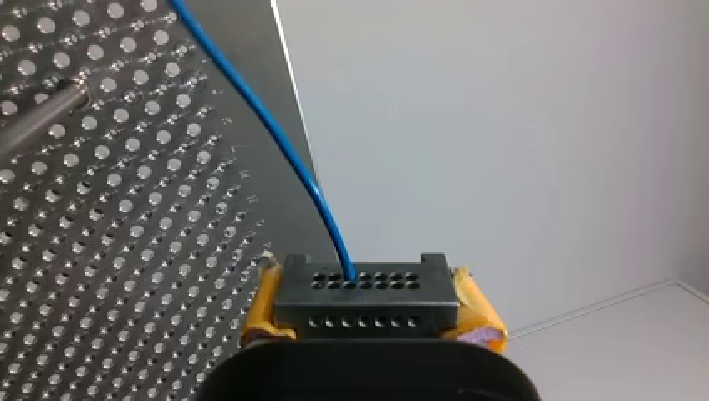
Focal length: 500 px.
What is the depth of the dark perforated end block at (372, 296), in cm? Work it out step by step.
Real size ≈ 4.0 cm
Edge pixels: (275, 296), (455, 296)
Apparent size = 455 − 275 = 180 px
Distance = focal length × real size ÷ apparent size = 500 × 4.0 ÷ 180 = 11.1 cm
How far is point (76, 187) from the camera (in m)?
0.336
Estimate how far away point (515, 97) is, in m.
1.114
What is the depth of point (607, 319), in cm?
137.1
